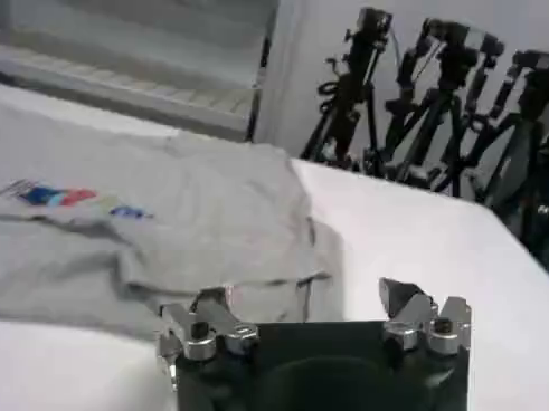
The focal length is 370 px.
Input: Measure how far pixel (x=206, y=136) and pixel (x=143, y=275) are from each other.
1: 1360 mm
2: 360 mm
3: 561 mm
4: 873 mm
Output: 2
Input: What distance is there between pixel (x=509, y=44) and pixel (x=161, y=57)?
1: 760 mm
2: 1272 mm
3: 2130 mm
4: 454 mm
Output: 2
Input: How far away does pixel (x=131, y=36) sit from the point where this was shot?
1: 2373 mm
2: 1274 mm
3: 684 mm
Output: 2
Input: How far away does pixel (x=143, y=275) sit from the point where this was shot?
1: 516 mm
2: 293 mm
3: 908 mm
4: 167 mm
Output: 2
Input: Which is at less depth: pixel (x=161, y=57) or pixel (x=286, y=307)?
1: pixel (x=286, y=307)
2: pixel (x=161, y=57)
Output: 1
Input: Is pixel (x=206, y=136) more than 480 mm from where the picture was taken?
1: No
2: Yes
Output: 2
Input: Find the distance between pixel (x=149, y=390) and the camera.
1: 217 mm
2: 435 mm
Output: 1
